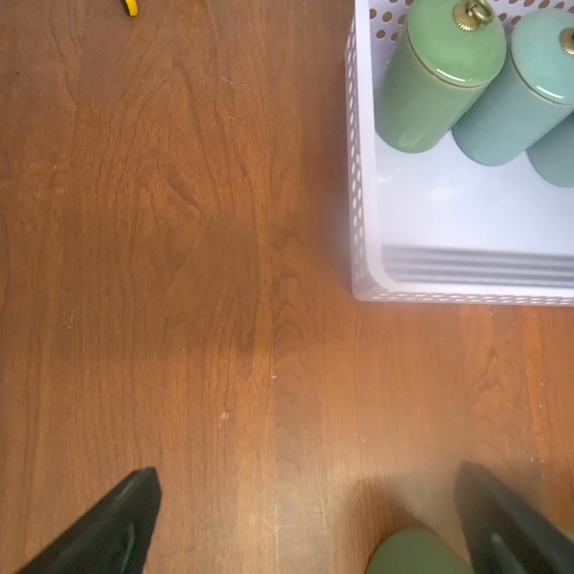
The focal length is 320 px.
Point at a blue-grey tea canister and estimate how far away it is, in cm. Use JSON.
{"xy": [551, 76], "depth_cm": 23.9}
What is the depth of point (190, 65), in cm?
28.9
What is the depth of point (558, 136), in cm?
29.5
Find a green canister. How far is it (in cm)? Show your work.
Position in the image: (449, 50)
Opposite edges: (392, 54), (482, 91)
Apparent size = sqrt((482 - 392)^2 + (91 - 54)^2) = 97 px
True size ≈ 7.3 cm
Depth = focal length * true size / apparent size = 320 * 7.3 / 97 = 24.1 cm
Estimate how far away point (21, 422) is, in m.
0.22
